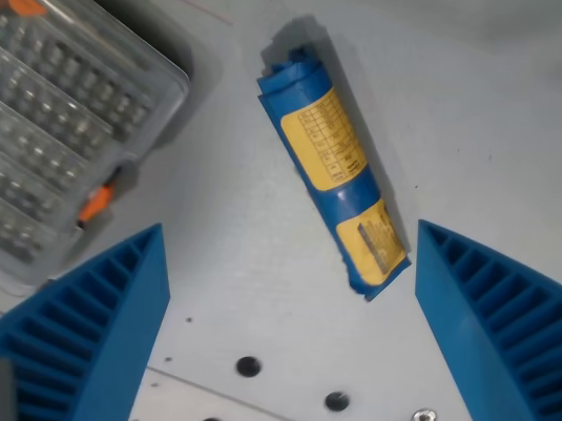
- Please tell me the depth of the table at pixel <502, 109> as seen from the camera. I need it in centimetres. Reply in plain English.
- That's 36.1 centimeters.
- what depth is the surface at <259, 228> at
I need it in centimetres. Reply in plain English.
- The depth is 39.4 centimeters.
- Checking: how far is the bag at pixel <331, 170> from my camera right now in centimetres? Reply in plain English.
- 34.7 centimeters, roughly.
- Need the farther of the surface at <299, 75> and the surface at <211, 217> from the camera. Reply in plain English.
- The more distant is the surface at <211, 217>.
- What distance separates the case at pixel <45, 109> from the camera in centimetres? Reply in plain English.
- Around 35.0 centimeters.
